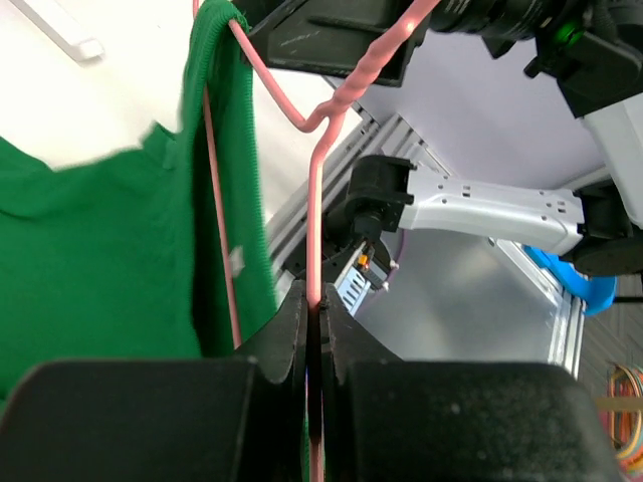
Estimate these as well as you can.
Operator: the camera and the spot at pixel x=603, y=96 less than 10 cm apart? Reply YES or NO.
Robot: NO
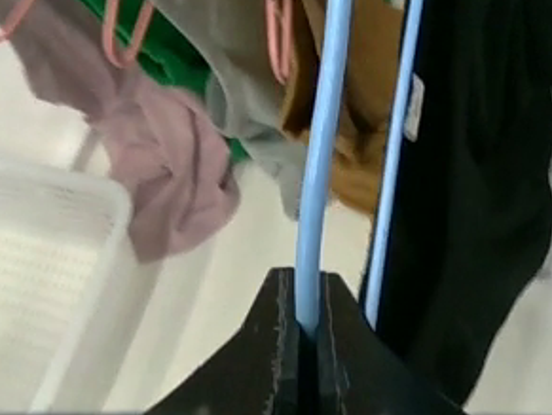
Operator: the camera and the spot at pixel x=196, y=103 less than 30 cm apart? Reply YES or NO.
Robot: NO
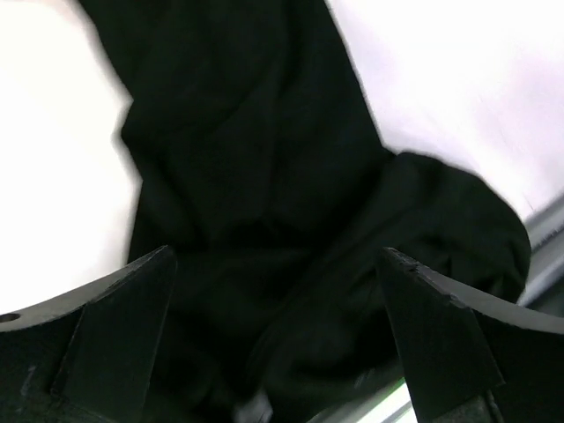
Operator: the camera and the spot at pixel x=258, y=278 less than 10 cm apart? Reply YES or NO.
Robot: NO
